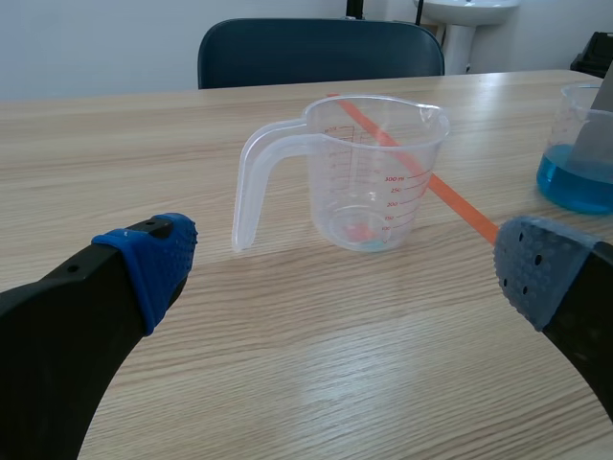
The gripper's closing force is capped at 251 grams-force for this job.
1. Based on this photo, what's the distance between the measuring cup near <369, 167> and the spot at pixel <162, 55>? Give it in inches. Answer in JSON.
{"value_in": 40}
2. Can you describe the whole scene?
A clear plastic measuring cup with a handle and red markings stands on a light wood-grain table, between two dark gripper fingers with blue and grey-blue tips. To the right is a clear container of blue liquid, and an orange strip runs across the table. A dark chair back and part of a white basin are visible behind the table.
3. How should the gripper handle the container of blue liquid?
Hold it firmly, keep it upright and move it slowly so the liquid doesn't spill.
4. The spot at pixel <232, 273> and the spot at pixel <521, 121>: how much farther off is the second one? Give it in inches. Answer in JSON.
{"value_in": 10}
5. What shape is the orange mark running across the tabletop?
It is a long, straight, narrow strip.
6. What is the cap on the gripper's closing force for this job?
The closing force is capped at 251 grams-force.
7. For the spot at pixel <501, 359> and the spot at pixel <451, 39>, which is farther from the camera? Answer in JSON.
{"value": "spot at pixel <451, 39>"}
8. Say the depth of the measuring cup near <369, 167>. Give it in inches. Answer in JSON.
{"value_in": 8}
